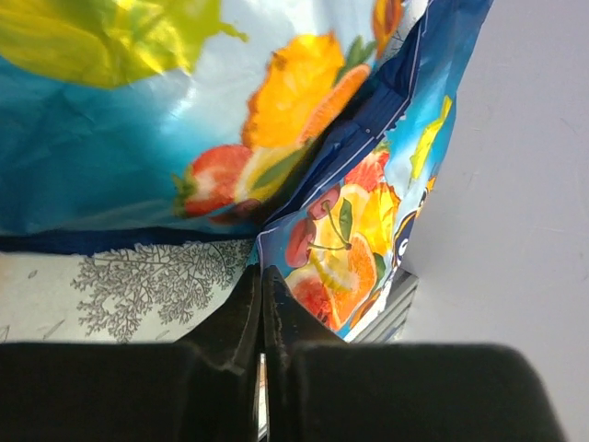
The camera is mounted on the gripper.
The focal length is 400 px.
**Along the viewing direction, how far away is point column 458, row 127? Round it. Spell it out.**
thirty-nine centimetres

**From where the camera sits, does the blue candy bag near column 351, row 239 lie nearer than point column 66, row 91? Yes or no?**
no

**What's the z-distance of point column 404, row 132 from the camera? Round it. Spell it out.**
eighteen centimetres

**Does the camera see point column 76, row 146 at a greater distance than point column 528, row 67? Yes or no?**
no

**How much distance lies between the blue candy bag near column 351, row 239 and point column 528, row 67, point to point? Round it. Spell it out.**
twenty-six centimetres

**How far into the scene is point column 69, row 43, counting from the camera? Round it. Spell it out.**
seven centimetres

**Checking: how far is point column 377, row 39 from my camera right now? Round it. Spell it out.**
thirteen centimetres

